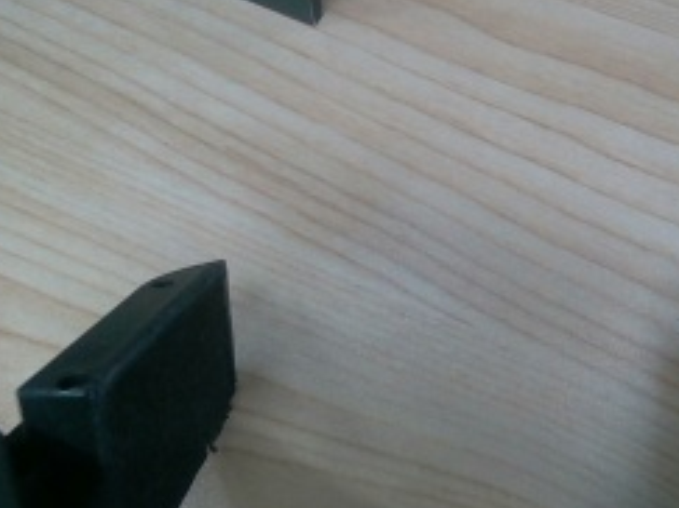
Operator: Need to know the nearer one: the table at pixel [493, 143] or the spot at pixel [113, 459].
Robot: spot at pixel [113, 459]
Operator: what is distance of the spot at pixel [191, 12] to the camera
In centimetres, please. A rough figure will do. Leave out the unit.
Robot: 15
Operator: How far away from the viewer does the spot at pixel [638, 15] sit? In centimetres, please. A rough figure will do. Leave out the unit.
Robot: 14
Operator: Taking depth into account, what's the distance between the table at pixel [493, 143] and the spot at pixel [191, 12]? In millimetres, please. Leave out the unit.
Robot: 80
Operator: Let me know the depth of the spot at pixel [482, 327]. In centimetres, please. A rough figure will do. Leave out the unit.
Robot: 10
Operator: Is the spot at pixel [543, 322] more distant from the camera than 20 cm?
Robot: nope
